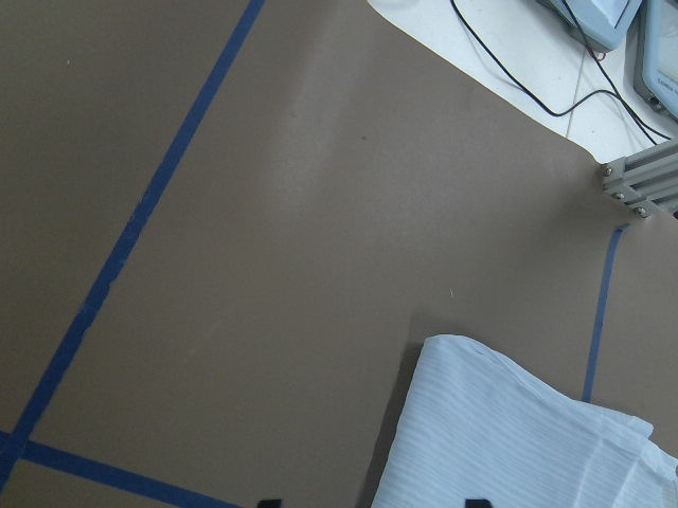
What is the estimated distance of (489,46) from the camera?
62.8 cm

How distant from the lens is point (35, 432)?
0.892ft

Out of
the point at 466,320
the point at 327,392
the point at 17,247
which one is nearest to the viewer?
the point at 17,247

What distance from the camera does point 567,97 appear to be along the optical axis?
0.67 m

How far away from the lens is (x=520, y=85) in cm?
63.6

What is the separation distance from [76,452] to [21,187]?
15.8 centimetres

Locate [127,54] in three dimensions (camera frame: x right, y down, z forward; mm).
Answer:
(-144, -138, 334)

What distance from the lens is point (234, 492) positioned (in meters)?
0.31

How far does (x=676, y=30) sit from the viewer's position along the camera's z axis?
0.76 meters

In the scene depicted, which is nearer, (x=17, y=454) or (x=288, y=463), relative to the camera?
(x=17, y=454)

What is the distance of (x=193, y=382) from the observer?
310mm

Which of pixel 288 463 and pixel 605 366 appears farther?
pixel 605 366

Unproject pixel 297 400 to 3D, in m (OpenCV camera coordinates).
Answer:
(-0.029, 0.097, 0.334)

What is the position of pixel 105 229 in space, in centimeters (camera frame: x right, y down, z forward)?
(-14.6, -1.7, 30.7)

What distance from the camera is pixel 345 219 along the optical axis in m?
0.38

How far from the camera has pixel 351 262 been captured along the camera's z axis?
0.37 meters

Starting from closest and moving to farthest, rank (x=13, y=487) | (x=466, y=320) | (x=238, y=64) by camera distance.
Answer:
(x=13, y=487)
(x=238, y=64)
(x=466, y=320)

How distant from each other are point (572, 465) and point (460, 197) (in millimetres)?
245

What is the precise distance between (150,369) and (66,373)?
4.6cm

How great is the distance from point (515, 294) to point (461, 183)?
0.11 metres

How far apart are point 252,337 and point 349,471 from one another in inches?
4.49

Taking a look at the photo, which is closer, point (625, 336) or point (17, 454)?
point (17, 454)

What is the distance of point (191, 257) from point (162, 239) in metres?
0.02
